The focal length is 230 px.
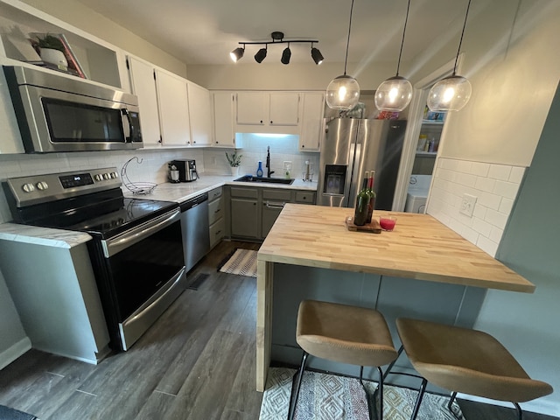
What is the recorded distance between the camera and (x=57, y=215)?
1.58m

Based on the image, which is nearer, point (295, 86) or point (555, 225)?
point (555, 225)

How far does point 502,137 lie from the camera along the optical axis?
4.05 ft

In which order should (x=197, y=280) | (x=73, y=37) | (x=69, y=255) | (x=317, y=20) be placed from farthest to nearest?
(x=197, y=280)
(x=317, y=20)
(x=73, y=37)
(x=69, y=255)

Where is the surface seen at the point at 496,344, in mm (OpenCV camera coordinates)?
(1012, 628, 1069)

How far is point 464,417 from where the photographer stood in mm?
1301

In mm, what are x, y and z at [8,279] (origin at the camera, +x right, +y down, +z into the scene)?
(-1740, 446, 1466)

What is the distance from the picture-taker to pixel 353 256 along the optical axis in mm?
1116

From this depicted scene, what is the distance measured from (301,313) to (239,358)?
30.7 inches

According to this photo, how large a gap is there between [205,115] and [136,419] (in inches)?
126

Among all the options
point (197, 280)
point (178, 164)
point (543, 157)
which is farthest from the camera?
point (178, 164)

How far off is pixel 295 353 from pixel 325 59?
10.8 ft

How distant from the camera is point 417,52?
2.64m

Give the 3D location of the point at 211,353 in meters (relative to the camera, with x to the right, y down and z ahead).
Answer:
(-0.49, 1.03, 1.64)

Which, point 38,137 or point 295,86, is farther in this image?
point 295,86

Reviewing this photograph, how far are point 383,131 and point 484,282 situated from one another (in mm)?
2195

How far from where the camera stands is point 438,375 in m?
0.82

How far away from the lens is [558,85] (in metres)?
0.96

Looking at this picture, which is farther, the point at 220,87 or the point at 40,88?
the point at 220,87

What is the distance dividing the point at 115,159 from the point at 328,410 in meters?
2.64

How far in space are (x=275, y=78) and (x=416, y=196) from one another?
8.10 feet

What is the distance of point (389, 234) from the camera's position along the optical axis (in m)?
1.42

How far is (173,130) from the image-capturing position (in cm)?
261
